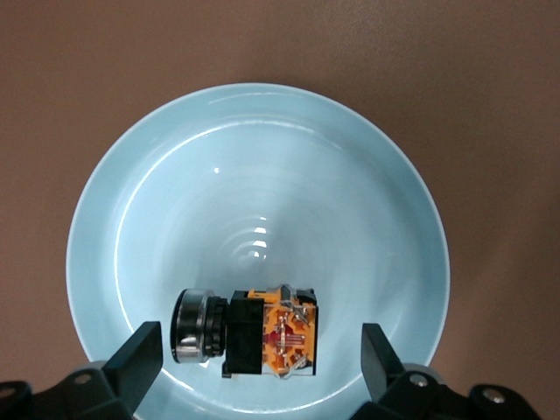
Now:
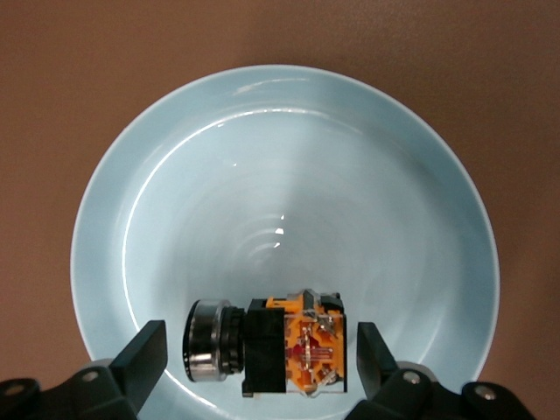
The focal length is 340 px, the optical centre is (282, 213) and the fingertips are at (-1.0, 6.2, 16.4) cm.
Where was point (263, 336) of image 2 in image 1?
[244, 322]
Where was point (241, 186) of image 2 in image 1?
[229, 189]
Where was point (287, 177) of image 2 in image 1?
[272, 183]
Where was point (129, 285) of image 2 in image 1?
[120, 273]
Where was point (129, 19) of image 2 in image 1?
[135, 30]
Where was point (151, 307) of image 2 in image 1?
[141, 294]
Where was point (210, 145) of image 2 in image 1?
[203, 150]
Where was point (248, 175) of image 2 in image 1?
[237, 179]
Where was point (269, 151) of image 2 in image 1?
[257, 159]
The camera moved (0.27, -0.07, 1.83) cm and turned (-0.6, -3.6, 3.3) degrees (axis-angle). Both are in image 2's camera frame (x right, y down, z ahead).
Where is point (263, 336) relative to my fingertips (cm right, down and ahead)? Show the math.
Same point in image 1: (244, 322)
Lens distortion: small
Without the rotation = (244, 322) rotated by (0.6, 3.6, -3.3) degrees = (272, 319)
Parallax in y = 319 - 336 = -17 px
Pixels from centre = 319 - 213 = 106 px
Depth = (focal length * move down - pixels from centre * move ahead) / parallax = (340 * (-0.07) - 106 * 1.83) / (-17) = (-23.8 - 193.98) / (-17) = -217.78 / (-17) = 12.8 cm
Right of the camera = (x - centre x) * depth / focal length = (263 - 282) * 12.8 / 340 = -0.7 cm
Down from the camera = (y - centre y) * depth / focal length = (336 - 213) * 12.8 / 340 = 4.6 cm
From the fingertips = (right, down, depth) - fingertips = (-0.7, 4.6, 12.8) - (-1.0, 6.2, 16.4) = (0.3, -1.6, -3.6) cm
If I closed now, would that point be between the fingertips? no
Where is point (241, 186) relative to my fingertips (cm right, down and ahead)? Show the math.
Same point in image 1: (229, 189)
Lens distortion: small
Without the rotation = (229, 189) rotated by (0.6, 3.6, -3.3) degrees = (249, 188)
Parallax in x = 249 - 241 = 8 px, too small to triangulate
Depth ~ 15.7 cm
Right of the camera = (x - centre x) * depth / focal length = (241 - 282) * 15.7 / 340 = -1.9 cm
Down from the camera = (y - centre y) * depth / focal length = (186 - 213) * 15.7 / 340 = -1.2 cm
From the fingertips = (right, down, depth) - fingertips = (-1.9, -1.2, 15.7) - (-1.0, 6.2, 16.4) = (-0.9, -7.4, -0.7) cm
If I closed now, would that point be between the fingertips? no
